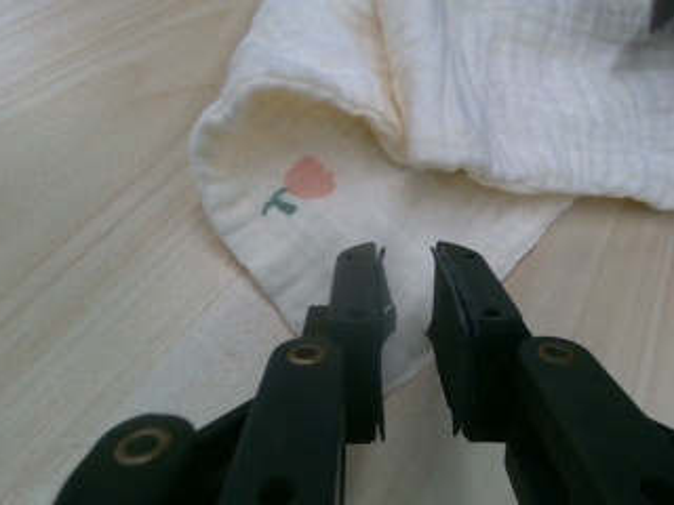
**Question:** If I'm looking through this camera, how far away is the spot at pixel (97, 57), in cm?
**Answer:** 14.2

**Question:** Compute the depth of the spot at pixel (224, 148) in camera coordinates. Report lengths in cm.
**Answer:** 10.5

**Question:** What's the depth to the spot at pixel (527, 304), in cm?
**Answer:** 12.8

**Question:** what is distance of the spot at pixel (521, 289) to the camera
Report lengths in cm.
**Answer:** 12.8

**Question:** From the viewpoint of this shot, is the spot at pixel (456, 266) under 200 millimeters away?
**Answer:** yes

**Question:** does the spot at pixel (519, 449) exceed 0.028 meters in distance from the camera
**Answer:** yes

